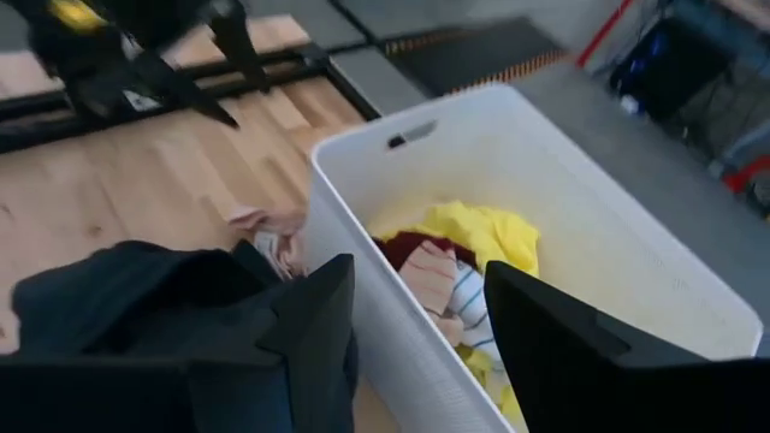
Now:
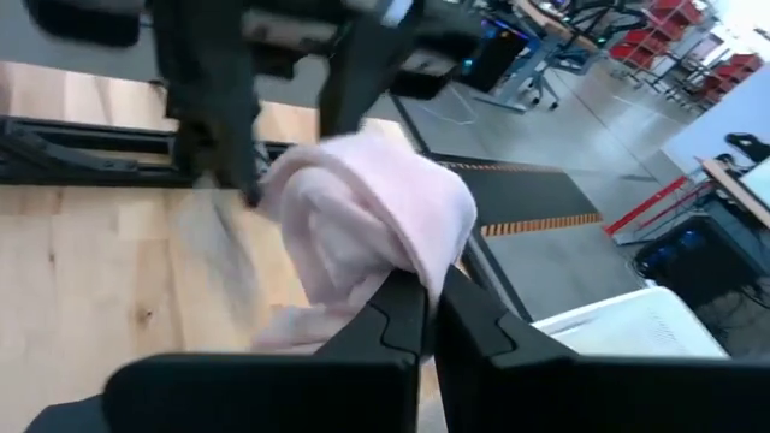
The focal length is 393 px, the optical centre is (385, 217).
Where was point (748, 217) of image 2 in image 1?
[714, 4]
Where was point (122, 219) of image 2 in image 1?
[51, 169]
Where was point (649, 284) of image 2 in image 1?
[626, 103]
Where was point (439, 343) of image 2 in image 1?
on the gripper
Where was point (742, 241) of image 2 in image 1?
[710, 28]
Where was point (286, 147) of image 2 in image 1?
[178, 70]
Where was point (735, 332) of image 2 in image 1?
[715, 123]
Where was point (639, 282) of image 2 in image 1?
[615, 102]
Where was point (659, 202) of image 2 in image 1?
[624, 15]
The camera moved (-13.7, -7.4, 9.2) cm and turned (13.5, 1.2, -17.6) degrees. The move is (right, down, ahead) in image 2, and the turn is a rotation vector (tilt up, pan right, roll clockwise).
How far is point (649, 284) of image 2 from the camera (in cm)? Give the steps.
Same point in image 1: (626, 103)
Lens distortion: small
Without the rotation = (626, 103) rotated by (-13.5, -1.2, 17.6) degrees = (619, 272)
Disparity in x = 619 - 649 = -30 px
Pixels from centre = 619 - 385 = 234 px
Depth = (focal length × move right - pixels from centre × move ahead) / disparity = (393 × (-13.7) - 234 × 9.2) / (-30) = (-5384.1 - 2152.8) / (-30) = -7536.9 / (-30) = 251.2 cm
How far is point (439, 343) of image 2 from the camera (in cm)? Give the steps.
Same point in image 1: it moves with the camera, so can't triangulate
Depth ≈ 8.8 cm
